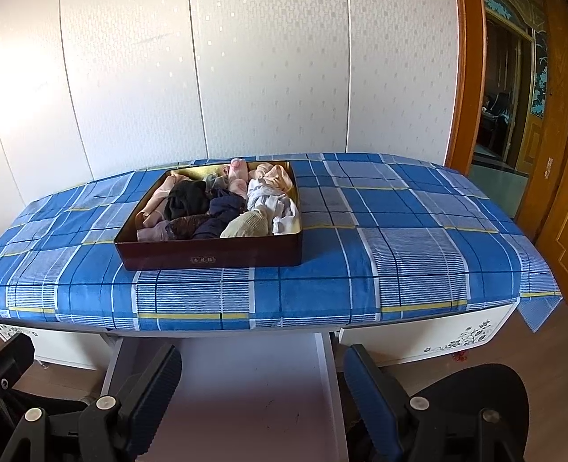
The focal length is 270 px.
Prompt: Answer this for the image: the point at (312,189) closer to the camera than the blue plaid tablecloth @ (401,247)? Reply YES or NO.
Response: NO

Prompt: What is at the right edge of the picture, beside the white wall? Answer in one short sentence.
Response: It is an open doorway with a brown wooden frame.

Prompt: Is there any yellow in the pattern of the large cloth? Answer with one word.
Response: Yes

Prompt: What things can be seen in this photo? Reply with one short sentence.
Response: There is a dark red box of bundled cloth items, a blue plaid cloth, a white wall, a wooden doorway and black gripper parts.

